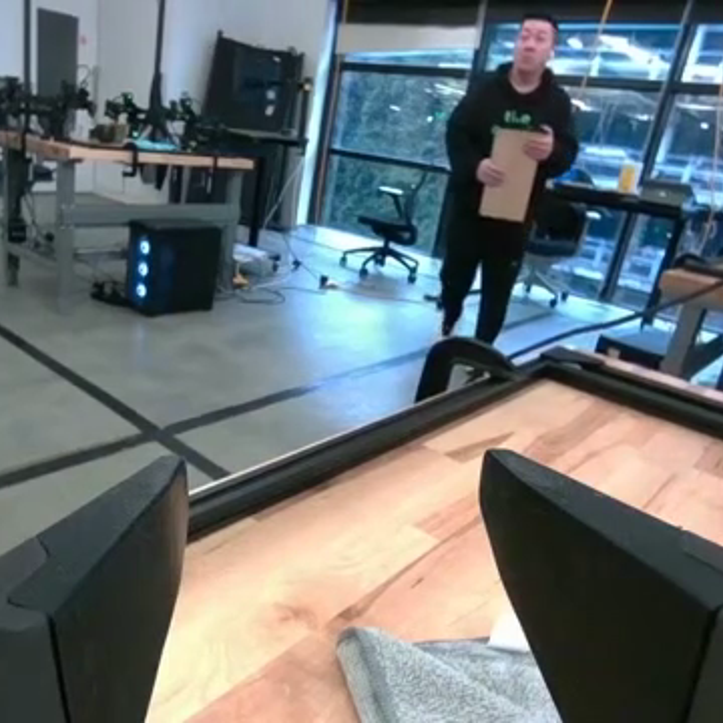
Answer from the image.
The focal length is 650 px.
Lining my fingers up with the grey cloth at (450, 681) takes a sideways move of 68 mm to the right.
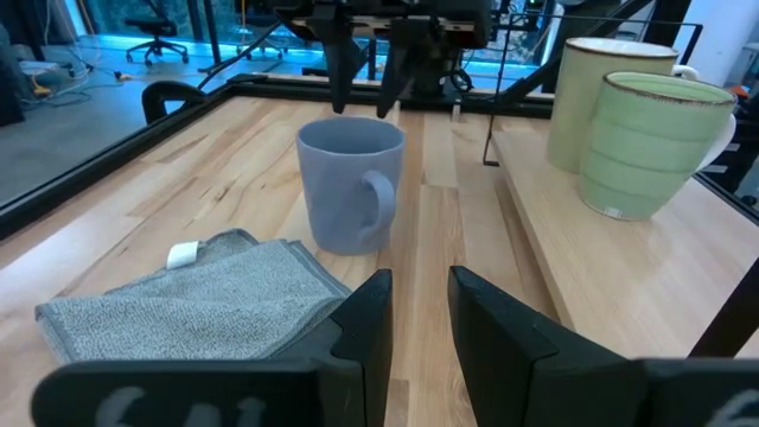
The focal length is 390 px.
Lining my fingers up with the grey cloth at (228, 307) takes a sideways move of 109 mm to the left.
